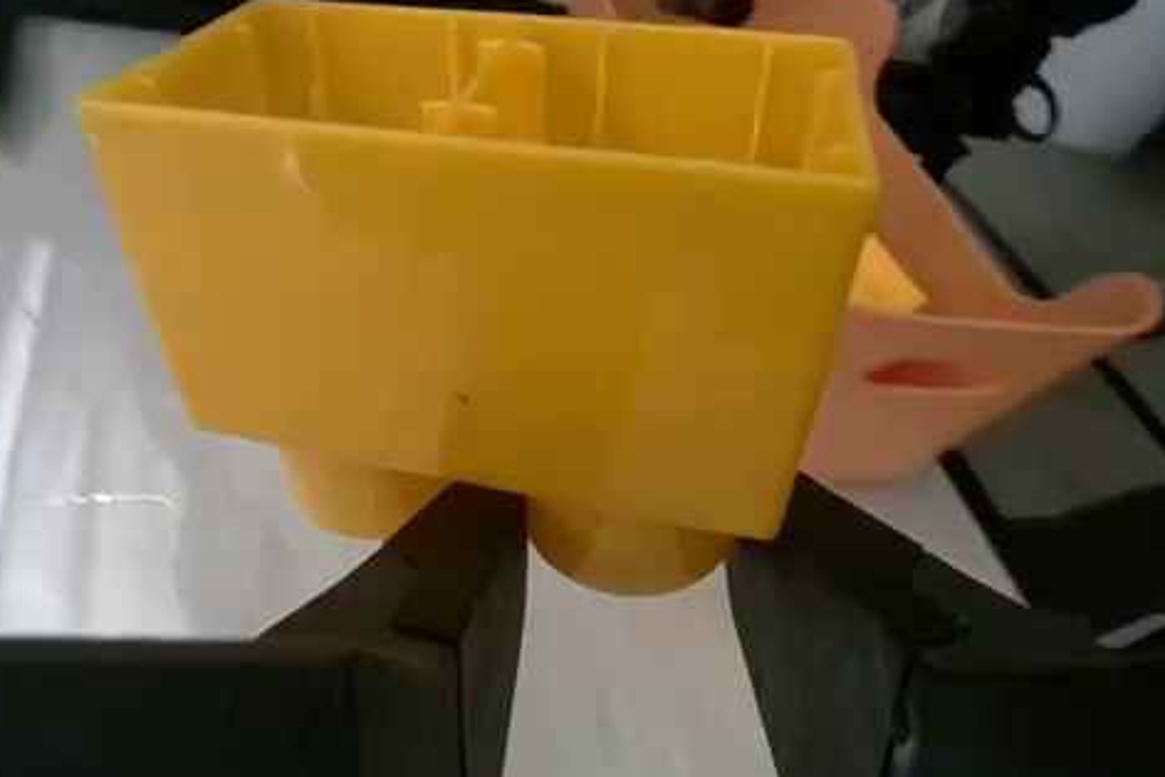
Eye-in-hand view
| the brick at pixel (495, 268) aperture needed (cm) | 6.2 |
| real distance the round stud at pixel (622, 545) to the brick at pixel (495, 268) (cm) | 3.6 |
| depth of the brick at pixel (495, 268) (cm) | 6.5 |
